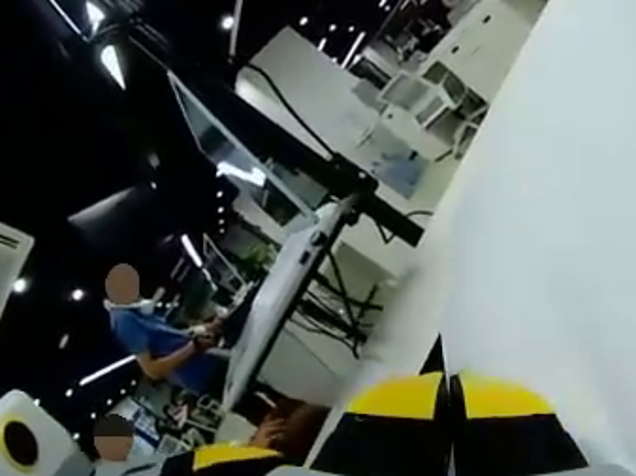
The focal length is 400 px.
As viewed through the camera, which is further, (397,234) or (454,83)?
(454,83)

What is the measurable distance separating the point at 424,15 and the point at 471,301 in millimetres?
4910

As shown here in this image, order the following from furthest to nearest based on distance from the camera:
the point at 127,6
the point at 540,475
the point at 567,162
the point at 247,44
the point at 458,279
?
the point at 247,44, the point at 127,6, the point at 458,279, the point at 567,162, the point at 540,475

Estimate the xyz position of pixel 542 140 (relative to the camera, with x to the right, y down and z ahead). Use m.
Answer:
(0.231, -0.103, 0.357)

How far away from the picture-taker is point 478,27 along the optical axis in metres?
2.15

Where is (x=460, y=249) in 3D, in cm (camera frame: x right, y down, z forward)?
(14.8, 1.3, 39.7)

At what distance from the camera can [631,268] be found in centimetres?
16.2

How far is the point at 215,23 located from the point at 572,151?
4202mm

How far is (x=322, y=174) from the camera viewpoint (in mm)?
585

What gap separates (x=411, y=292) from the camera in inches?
17.84

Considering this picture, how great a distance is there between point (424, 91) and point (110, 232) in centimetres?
249.2

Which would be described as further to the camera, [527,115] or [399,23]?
[399,23]

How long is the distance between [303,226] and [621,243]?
1.172 feet

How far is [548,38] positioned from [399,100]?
271.7cm

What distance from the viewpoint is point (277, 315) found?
43.5 centimetres

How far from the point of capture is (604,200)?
21.3 centimetres

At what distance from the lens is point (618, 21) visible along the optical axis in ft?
1.08

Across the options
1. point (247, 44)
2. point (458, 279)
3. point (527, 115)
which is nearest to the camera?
point (458, 279)

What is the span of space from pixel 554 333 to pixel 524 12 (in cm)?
250.9

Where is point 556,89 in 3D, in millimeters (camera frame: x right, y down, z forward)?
(283, -184, 398)

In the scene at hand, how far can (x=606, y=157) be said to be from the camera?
235 mm

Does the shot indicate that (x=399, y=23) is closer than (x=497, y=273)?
No

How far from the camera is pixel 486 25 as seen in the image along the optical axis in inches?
82.45
